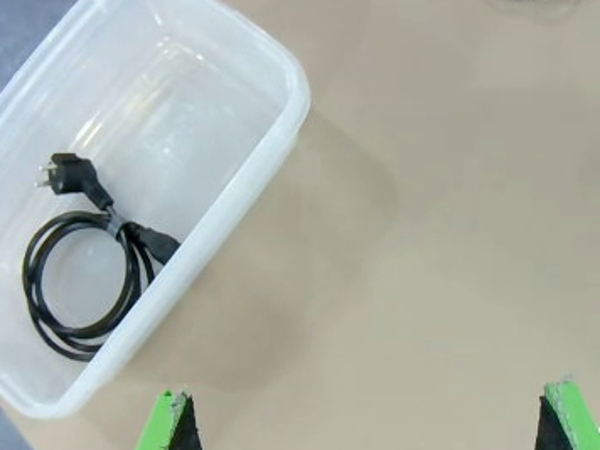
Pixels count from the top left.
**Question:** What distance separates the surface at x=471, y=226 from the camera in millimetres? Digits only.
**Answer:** 503

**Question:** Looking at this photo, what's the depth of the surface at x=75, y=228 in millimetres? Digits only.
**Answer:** 516

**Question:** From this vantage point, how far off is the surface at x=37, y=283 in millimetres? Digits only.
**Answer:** 510

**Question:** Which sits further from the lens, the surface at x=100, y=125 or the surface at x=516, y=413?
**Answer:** surface at x=100, y=125

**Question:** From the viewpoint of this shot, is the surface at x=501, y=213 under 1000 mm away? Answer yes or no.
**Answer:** Yes

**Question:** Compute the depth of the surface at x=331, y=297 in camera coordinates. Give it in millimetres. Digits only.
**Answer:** 510

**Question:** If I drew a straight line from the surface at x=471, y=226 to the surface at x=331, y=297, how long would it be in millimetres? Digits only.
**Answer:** 133

